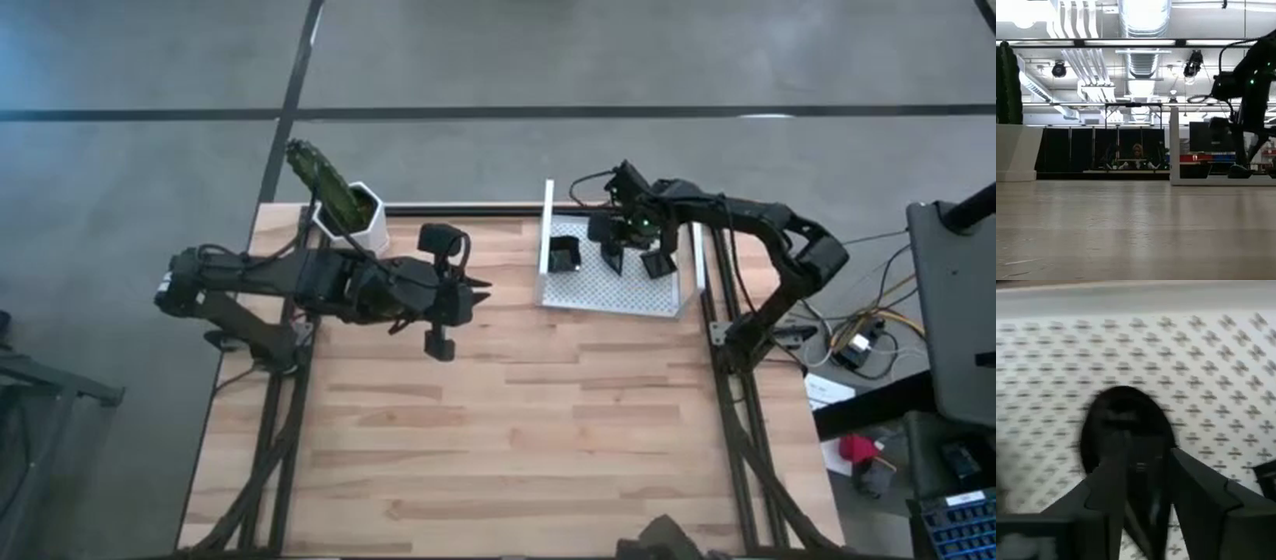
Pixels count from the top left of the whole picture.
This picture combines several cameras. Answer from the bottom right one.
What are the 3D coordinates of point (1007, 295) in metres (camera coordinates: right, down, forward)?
(-0.074, -0.071, 0.142)

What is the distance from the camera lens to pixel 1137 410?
13.7 centimetres

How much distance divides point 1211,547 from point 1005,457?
0.142m

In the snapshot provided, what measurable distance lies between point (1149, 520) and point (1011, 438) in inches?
3.96

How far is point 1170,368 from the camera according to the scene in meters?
0.140

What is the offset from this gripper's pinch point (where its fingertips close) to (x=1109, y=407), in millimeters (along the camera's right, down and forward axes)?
(-22, -25, 30)

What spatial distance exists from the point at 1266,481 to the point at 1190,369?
68mm

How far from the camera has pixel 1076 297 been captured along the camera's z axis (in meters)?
0.140

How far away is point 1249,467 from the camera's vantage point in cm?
14.3

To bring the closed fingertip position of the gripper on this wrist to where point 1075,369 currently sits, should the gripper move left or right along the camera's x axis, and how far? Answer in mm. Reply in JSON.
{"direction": "left", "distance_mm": 43}

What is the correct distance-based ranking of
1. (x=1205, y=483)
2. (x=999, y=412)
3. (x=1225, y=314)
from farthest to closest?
(x=999, y=412), (x=1225, y=314), (x=1205, y=483)

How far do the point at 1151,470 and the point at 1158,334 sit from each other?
73 mm

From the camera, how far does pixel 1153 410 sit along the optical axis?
137mm

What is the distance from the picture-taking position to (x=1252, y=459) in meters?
0.142

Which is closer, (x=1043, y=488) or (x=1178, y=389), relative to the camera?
(x=1178, y=389)

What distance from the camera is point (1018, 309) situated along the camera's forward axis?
145 mm

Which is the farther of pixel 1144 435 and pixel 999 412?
pixel 999 412

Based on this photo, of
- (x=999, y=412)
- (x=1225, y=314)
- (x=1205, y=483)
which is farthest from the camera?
(x=999, y=412)

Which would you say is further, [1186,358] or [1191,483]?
[1186,358]

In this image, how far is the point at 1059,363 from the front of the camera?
0.486 feet

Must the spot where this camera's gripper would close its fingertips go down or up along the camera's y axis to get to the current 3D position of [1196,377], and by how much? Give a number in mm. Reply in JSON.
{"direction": "up", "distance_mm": 41}

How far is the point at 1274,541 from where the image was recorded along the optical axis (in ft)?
0.142

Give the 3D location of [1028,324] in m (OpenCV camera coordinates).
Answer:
(-0.063, -0.056, 0.146)

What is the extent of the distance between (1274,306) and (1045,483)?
165 millimetres

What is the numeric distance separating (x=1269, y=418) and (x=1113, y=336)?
0.096 metres

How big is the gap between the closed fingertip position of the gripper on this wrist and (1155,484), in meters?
0.024

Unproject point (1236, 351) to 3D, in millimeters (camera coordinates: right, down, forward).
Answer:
(53, -36, 135)
